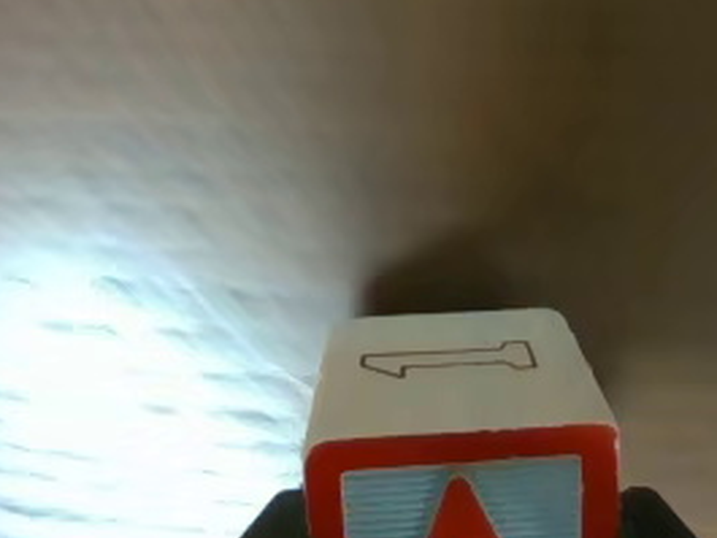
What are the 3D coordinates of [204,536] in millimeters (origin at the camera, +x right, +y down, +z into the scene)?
(-21, 38, 128)

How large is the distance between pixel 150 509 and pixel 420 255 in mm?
53

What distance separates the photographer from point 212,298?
0.118 metres

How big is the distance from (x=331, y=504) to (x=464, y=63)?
5.5cm

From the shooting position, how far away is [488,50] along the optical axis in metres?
0.105

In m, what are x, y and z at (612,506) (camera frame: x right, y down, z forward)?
(0.024, 0.022, 0.080)

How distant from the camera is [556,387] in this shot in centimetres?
8.6

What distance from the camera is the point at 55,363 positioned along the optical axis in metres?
0.123

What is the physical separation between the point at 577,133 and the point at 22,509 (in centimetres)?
9.3

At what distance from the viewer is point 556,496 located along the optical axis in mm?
80

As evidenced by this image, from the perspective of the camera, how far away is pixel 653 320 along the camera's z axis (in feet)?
0.370

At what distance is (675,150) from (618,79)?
12 mm

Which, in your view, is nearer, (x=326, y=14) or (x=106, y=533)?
(x=326, y=14)

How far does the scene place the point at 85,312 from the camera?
0.120m

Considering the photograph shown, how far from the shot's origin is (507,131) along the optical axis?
108mm

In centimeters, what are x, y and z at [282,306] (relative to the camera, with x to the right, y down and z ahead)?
(-1.0, 0.5, 11.7)

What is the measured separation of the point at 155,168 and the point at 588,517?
0.222 ft

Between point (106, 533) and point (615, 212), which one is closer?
point (615, 212)

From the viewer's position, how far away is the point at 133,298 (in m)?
0.119

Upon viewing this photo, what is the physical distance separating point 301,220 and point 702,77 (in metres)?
0.053

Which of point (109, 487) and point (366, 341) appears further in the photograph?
point (109, 487)
